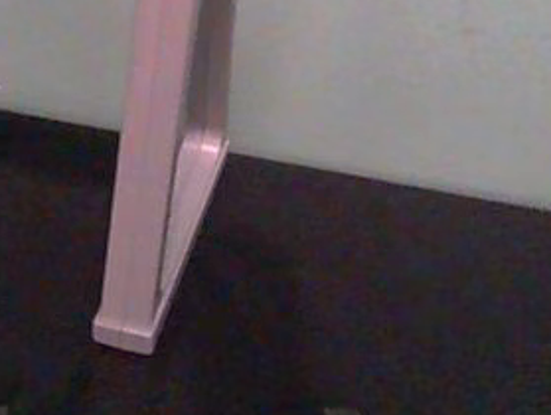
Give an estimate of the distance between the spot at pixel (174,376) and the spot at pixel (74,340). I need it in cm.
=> 4.4 cm
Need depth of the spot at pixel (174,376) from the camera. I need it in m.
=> 0.305 m
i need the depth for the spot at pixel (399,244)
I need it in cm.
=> 40.3 cm
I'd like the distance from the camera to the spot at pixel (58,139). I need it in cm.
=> 43.7 cm
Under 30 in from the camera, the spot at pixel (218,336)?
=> yes
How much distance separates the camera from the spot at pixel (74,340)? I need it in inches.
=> 12.2 in
